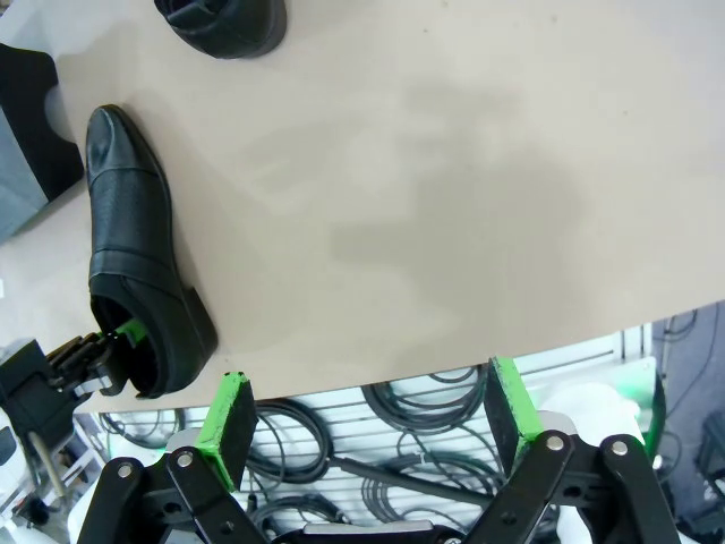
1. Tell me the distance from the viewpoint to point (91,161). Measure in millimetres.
Roughly 308 mm from the viewpoint.
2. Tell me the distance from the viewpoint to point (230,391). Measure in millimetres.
Roughly 121 mm from the viewpoint.
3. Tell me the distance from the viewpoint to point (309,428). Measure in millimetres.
Roughly 590 mm from the viewpoint.
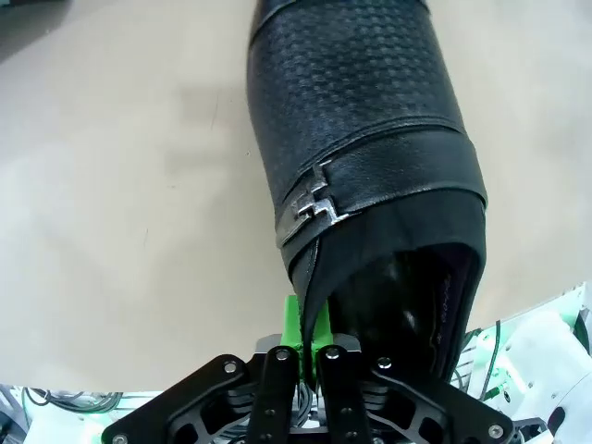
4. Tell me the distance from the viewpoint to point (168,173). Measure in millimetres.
Roughly 178 mm from the viewpoint.
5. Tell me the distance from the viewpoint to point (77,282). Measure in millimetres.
Roughly 197 mm from the viewpoint.
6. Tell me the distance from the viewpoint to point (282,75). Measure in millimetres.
Roughly 123 mm from the viewpoint.
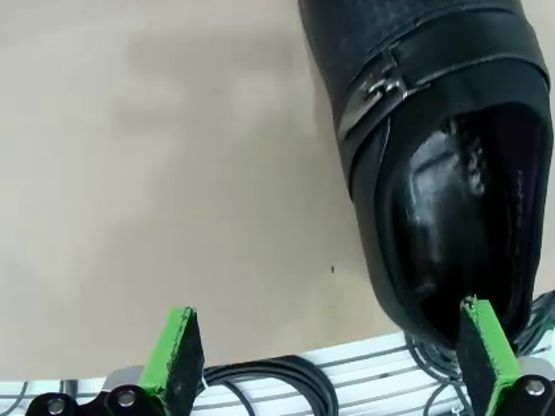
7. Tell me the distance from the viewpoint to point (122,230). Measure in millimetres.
Roughly 251 mm from the viewpoint.
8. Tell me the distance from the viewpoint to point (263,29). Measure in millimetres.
Roughly 223 mm from the viewpoint.
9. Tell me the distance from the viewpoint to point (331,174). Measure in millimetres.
Roughly 246 mm from the viewpoint.
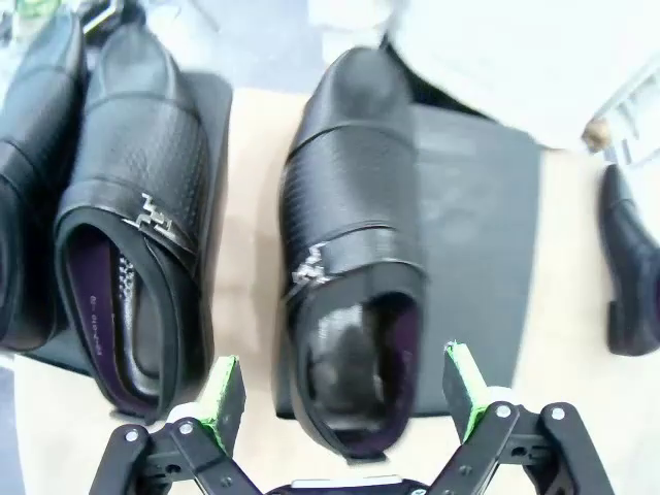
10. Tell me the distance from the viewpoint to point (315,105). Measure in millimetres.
Roughly 244 mm from the viewpoint.
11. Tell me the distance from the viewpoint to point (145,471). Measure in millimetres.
Roughly 79 mm from the viewpoint.
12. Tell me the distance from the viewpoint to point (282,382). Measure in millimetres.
Roughly 272 mm from the viewpoint.
